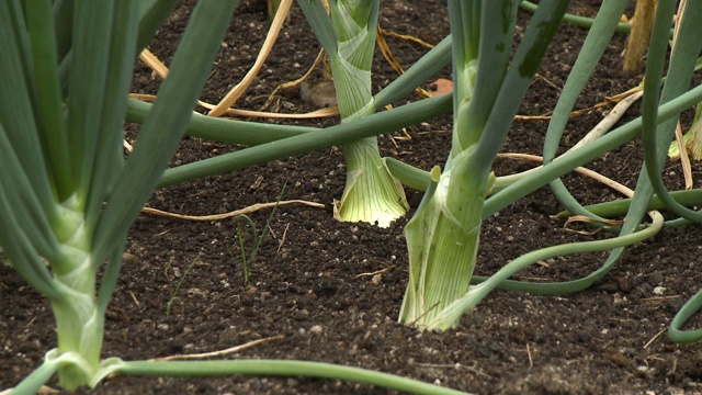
| the thick stem at (76, 304) major axis length | 0.13m |
| longest extent of the small weed sprout at (256, 238) | 0.10m |
| camera-to-thick stem at (76, 304) distance | 1.05m |
